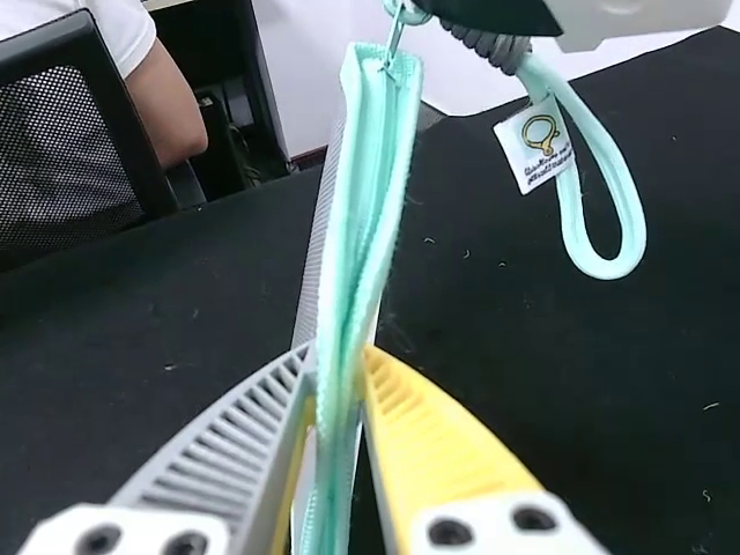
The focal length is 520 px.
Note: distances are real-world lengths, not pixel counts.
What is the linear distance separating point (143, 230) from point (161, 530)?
1.541 ft

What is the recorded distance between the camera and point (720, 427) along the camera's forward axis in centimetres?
28.8

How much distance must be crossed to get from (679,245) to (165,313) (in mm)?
395

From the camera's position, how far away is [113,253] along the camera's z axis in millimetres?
478

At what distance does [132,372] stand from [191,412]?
63 millimetres

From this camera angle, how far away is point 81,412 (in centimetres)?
34.6

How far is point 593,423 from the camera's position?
299 millimetres

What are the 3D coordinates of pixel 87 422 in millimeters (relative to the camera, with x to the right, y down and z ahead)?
(-174, 97, 339)

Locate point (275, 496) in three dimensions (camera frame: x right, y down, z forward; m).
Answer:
(-0.014, 0.039, 0.091)

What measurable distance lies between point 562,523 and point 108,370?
0.364 metres

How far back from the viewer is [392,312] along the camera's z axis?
1.248ft

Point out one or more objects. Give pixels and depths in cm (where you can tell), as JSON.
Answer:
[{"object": "fabric", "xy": [364, 231], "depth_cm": 13.3}, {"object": "white tag", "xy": [535, 140], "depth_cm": 19.1}, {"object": "mesh chair", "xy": [71, 149]}]

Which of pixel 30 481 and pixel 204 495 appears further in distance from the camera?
pixel 30 481

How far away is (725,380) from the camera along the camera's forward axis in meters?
0.309

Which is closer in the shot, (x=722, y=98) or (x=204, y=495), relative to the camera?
(x=204, y=495)

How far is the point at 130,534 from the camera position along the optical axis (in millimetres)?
70

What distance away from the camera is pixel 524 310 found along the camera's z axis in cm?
36.7

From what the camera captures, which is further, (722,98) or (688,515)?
(722,98)
